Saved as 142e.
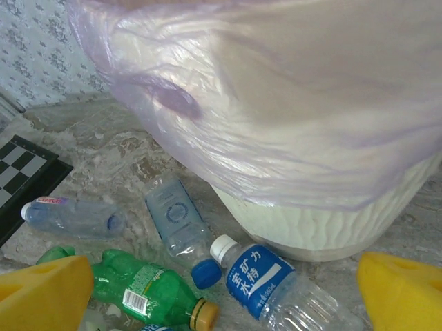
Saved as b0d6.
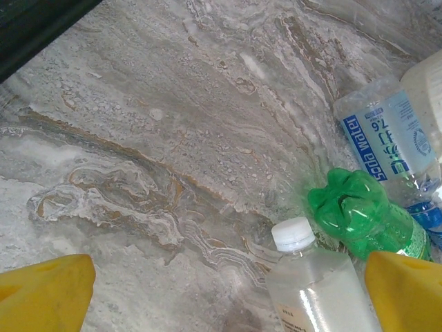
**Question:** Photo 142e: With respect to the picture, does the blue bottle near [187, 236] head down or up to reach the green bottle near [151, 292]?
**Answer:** Down.

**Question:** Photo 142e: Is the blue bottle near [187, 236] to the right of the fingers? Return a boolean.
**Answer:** False

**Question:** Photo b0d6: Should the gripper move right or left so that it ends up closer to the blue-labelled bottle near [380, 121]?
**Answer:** Right.

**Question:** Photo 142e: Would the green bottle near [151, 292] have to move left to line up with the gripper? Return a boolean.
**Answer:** False

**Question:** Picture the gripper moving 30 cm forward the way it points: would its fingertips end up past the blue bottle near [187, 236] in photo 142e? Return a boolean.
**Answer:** True

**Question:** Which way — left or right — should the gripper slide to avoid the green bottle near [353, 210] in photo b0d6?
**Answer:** Left.

